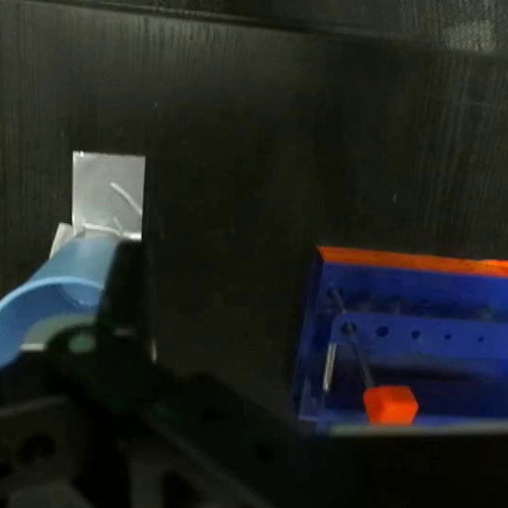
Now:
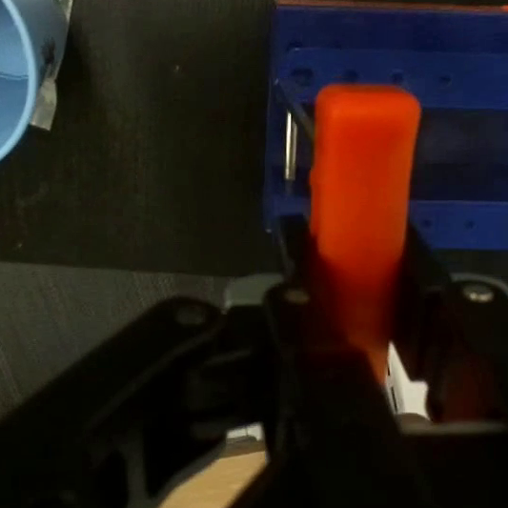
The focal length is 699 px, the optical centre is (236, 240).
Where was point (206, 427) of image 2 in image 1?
on the gripper
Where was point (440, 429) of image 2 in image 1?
on the gripper
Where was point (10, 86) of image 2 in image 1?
hidden
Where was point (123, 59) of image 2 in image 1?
[179, 293]
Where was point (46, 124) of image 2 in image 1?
hidden
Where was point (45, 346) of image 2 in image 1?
hidden
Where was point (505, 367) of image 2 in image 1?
on the gripper
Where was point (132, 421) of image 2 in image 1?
on the gripper
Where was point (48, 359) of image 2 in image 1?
hidden
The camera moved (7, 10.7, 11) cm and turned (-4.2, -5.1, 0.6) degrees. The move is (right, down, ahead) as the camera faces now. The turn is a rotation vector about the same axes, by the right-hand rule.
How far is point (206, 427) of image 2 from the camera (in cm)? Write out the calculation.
Match in image 1: it moves with the camera, so can't triangulate
Depth ≈ 12.2 cm
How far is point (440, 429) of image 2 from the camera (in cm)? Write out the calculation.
Match in image 1: it moves with the camera, so can't triangulate
Depth ≈ 9.6 cm
